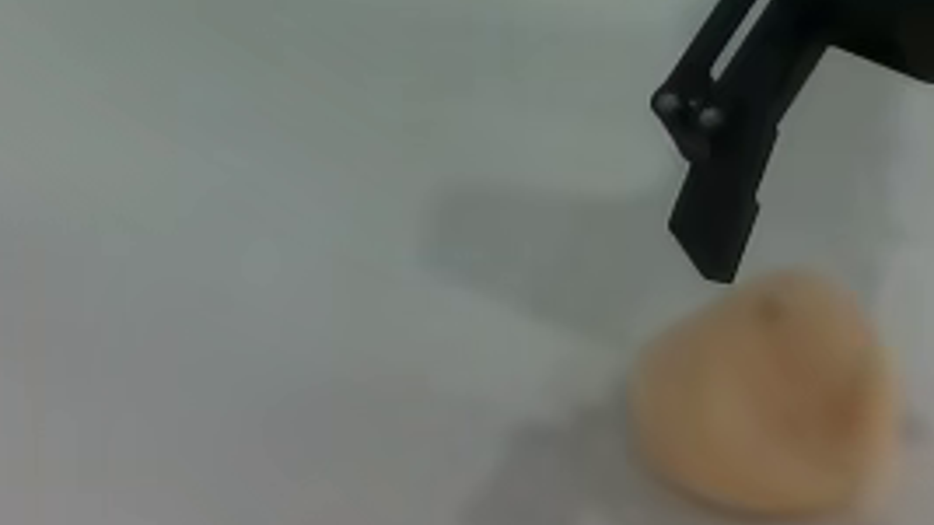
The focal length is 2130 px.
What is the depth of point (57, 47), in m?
0.682
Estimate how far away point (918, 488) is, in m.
0.502
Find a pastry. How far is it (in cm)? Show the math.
Position in the image: (767, 400)
Edge pixels: (627, 395), (900, 395)
Size in pixels = 900 - 627 = 273 px
Real size ≈ 6.4 cm
Depth = focal length * real size / size in pixels = 2130 * 6.4 / 273 = 49.9 cm
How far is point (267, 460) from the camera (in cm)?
50.3
